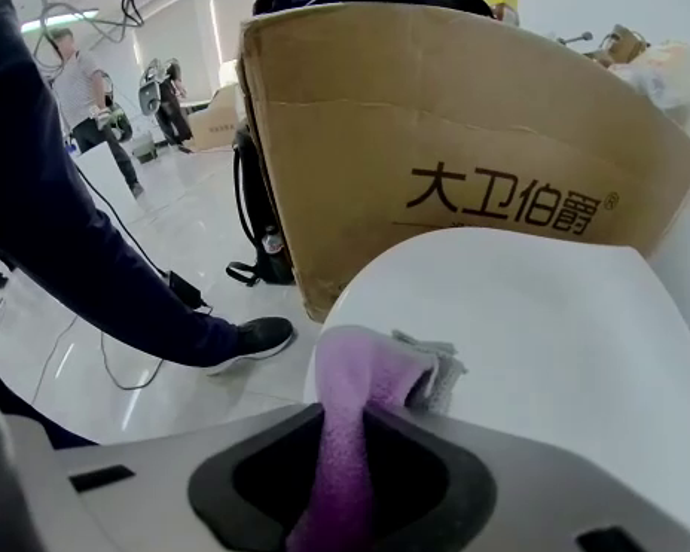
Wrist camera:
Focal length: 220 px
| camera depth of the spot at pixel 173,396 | 0.479 meters |
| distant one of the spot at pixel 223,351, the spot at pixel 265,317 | the spot at pixel 265,317 |
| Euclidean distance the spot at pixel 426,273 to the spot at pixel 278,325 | 0.481 meters |
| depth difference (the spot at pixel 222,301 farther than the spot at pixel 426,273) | 0.511 meters |
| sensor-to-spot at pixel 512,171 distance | 0.269 meters |
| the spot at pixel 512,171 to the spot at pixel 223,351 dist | 0.676 meters |
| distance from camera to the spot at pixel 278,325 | 0.586 meters |
